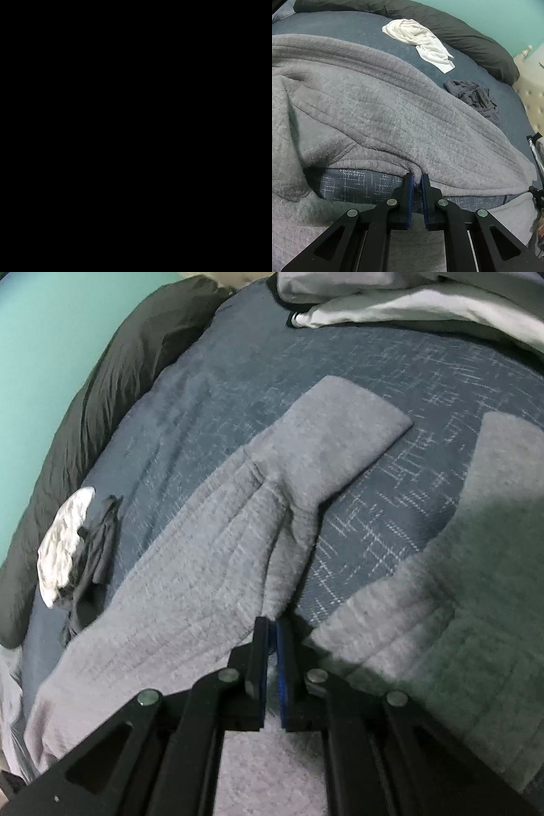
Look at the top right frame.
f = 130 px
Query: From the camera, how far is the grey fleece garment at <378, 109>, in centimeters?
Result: 13.6 centimeters
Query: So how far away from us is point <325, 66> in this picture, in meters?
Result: 0.143 meters
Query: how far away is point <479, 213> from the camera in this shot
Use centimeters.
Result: 6.0 centimeters
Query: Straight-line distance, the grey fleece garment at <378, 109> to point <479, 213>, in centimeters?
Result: 13.2 centimeters
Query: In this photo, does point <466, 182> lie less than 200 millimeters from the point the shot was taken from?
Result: yes
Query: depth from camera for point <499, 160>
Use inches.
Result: 8.6 inches
